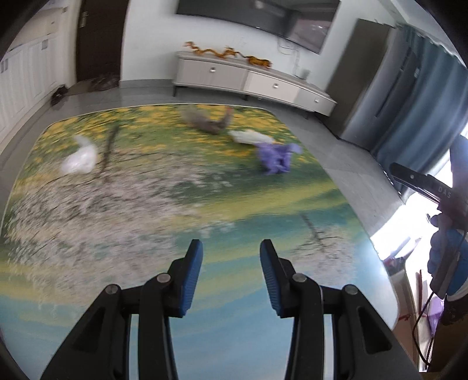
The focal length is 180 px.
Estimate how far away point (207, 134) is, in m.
0.302
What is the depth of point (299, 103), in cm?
168.9
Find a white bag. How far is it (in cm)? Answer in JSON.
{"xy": [82, 161], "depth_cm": 16.7}
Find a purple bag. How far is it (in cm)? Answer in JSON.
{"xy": [275, 156], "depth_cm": 24.9}
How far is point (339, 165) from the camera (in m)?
1.405
